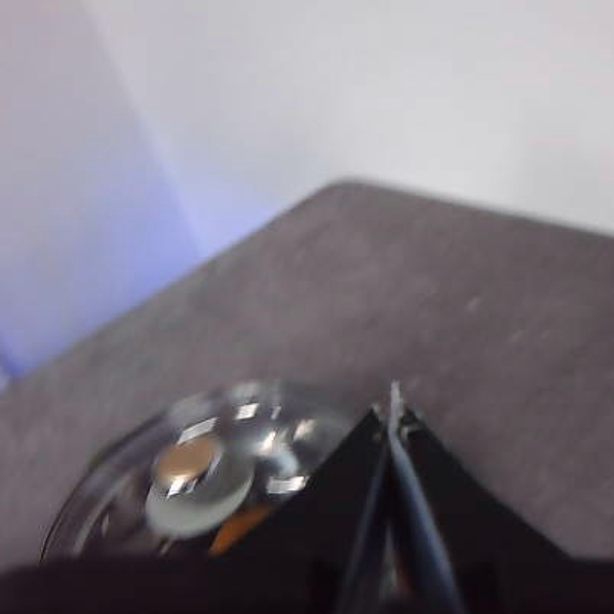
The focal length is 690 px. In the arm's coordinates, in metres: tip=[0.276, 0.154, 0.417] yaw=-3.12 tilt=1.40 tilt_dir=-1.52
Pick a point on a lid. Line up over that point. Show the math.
Lid: at (203, 478)
Spot straight below the gripper: below the image
Gap right in the image ≈ -0.144 m
Gap up in the image ≈ 0.199 m
Image right, in the arm's axes = (cos(yaw), sin(yaw)) = (cos(-3.12), sin(-3.12)) = (-1.000, -0.022)
Image up, in the arm's axes = (-sin(yaw), cos(yaw)) = (0.022, -1.000)
Move = gap right * image right + gap up * image up = -0.144 * (-1.000, -0.022) + 0.199 * (0.022, -1.000) = (0.148, -0.196) m
New position = tip + move = (0.276, 0.154) + (0.148, -0.196) = (0.424, -0.042) m
Distance to move = sqrt(0.148^2 + (-0.196)^2) = 0.246 m
Already lined up (within 0.02 m)? 0.246 >= 0.02, so no
